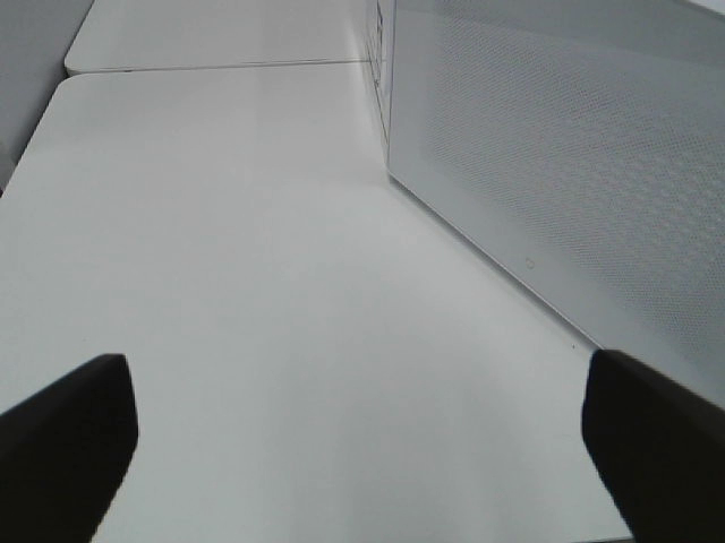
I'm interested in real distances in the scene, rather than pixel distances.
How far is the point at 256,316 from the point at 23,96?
37.5 centimetres

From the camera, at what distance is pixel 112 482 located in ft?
0.363

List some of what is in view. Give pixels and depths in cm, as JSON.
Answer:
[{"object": "microwave door", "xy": [565, 171], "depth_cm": 34.0}]

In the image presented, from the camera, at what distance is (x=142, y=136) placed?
57.4 centimetres

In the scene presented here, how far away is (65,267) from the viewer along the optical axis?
458mm

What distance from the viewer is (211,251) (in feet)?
1.531

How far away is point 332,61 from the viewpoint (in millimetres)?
662

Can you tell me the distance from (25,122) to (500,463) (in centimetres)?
55.9

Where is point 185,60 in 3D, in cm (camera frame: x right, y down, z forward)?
(-20.9, -22.2, 67.0)

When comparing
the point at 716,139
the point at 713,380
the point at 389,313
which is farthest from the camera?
the point at 389,313

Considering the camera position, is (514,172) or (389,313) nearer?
(514,172)

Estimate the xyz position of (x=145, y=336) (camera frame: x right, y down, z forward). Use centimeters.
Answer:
(-15.7, 6.6, 41.1)

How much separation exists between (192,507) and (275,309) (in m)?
0.146

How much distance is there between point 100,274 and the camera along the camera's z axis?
452 millimetres

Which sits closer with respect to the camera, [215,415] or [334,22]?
[215,415]

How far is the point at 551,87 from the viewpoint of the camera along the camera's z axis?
0.322 meters

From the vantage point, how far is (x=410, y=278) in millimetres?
444
